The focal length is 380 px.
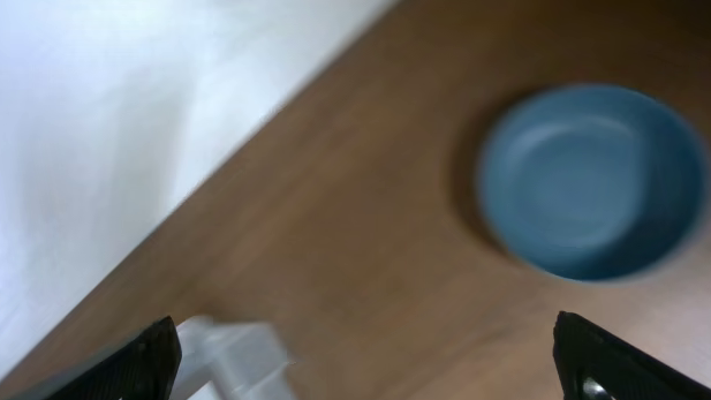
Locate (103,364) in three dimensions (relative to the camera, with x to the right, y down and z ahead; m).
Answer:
(-0.049, 0.032, 0.072)

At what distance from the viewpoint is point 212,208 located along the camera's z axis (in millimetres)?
569

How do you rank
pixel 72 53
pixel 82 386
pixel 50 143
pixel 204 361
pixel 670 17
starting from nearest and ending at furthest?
pixel 82 386 < pixel 72 53 < pixel 50 143 < pixel 670 17 < pixel 204 361

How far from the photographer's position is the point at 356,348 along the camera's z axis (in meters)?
0.465

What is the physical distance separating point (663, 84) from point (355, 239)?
399mm

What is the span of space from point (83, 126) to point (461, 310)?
0.461 meters

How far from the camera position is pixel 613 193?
0.412 m

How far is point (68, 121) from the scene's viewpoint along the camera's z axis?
1.236 feet

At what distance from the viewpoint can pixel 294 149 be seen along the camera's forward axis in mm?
543

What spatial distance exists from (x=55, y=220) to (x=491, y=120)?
0.562 meters

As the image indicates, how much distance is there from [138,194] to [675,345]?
2.160 feet

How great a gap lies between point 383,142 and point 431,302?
21.5cm

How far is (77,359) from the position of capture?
59.6cm

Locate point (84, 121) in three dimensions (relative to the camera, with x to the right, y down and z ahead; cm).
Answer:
(-28.2, -8.2, 38.7)

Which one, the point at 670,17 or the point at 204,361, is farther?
the point at 204,361

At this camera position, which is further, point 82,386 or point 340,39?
point 340,39

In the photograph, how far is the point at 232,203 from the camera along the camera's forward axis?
0.559m

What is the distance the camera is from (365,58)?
534mm

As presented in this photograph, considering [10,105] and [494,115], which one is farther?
[494,115]

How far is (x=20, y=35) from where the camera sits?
0.295 meters

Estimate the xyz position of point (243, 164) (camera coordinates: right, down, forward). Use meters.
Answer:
(-0.169, -0.054, 0.565)

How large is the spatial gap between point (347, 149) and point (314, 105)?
0.290 ft

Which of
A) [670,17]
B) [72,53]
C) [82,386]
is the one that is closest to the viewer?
[82,386]
